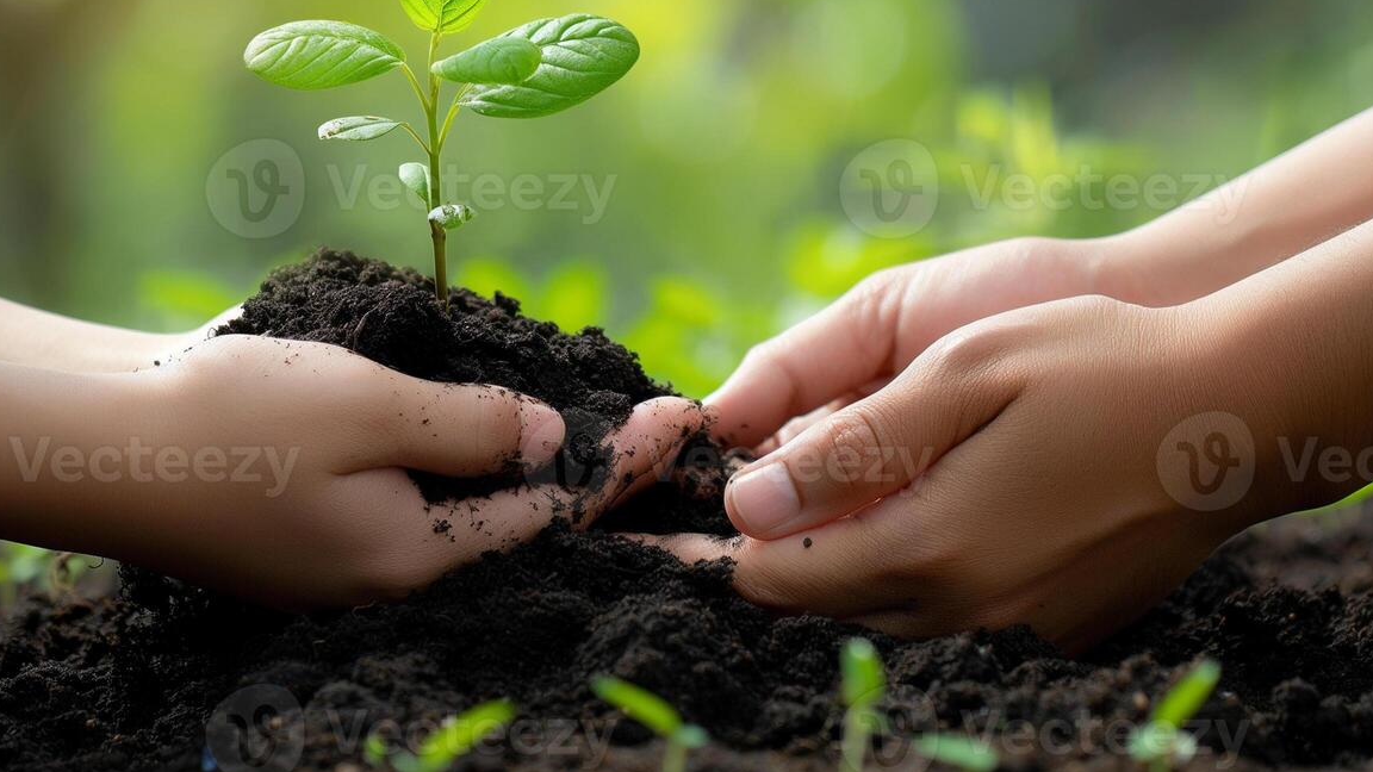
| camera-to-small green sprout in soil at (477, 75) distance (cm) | 37 |
